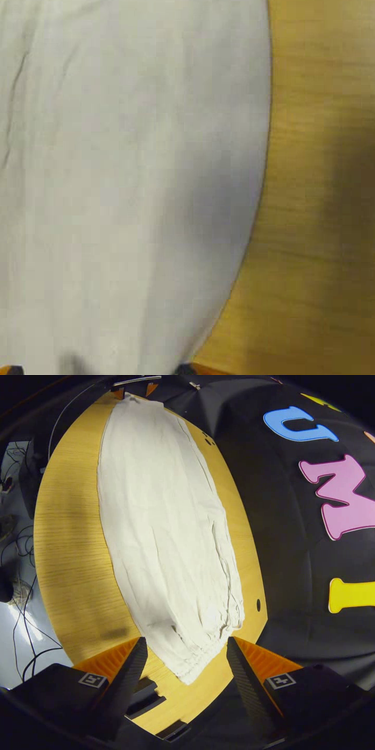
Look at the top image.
Operator: checking depth order, the spot at pixel column 12, row 167 or the wooden table at column 356, row 186 nearer the camera? Format: JSON
Robot: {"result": "wooden table at column 356, row 186"}
Operator: Depth estimate for the spot at pixel column 100, row 326, please. Answer in centimeters. Format: JSON
Robot: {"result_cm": 17.2}
Operator: What's the depth of the spot at pixel column 228, row 134 in this frame (centimeters)? Format: JSON
Robot: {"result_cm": 14.7}
Operator: Give me the range from the camera to the spot at pixel column 116, row 185. Answer in centimeters. Format: JSON
Robot: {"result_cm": 17.4}
Operator: The spot at pixel column 140, row 239 and the spot at pixel column 245, row 342: which is further from the camera? Format: JSON
Robot: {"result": "spot at pixel column 140, row 239"}
Operator: Is the spot at pixel column 99, row 302 more distant from the camera than 20 centimetres? Format: JSON
Robot: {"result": false}
